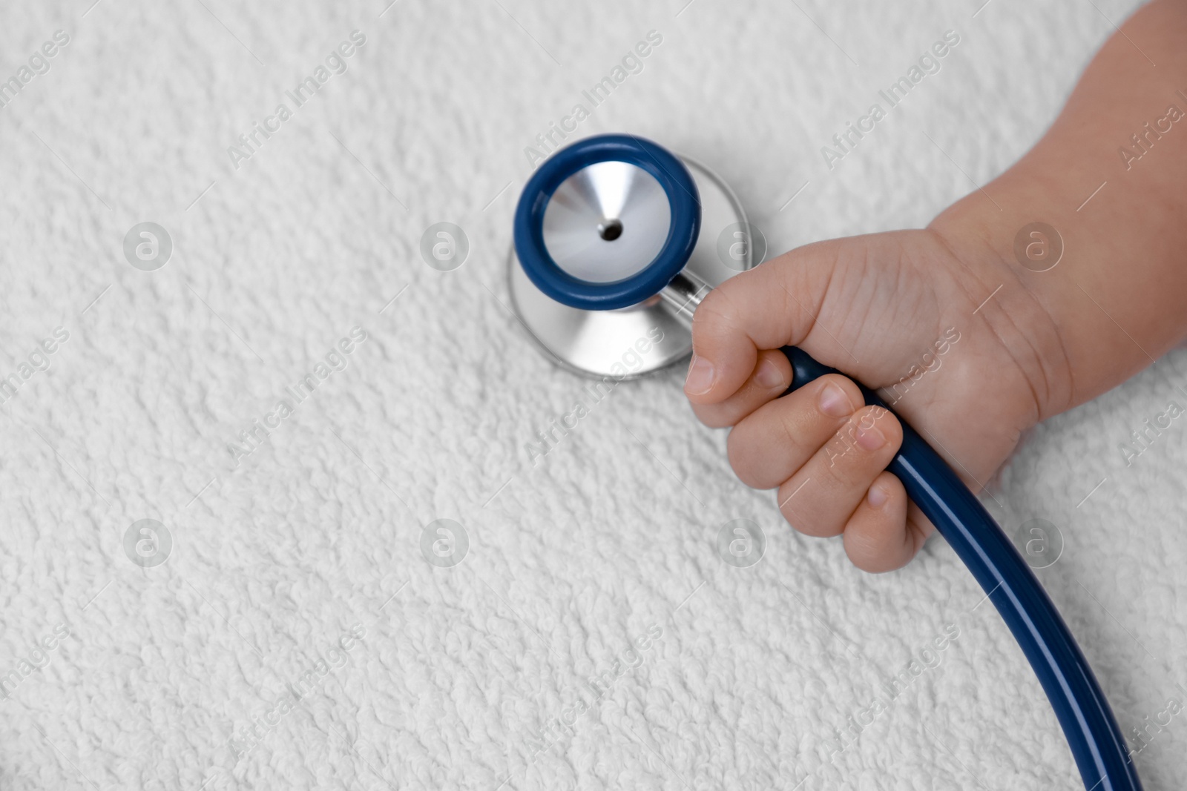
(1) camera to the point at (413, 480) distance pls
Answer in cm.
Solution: 22.9
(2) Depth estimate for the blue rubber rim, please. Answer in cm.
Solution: 20.4
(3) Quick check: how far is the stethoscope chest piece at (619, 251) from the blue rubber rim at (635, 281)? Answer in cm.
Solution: 1.1
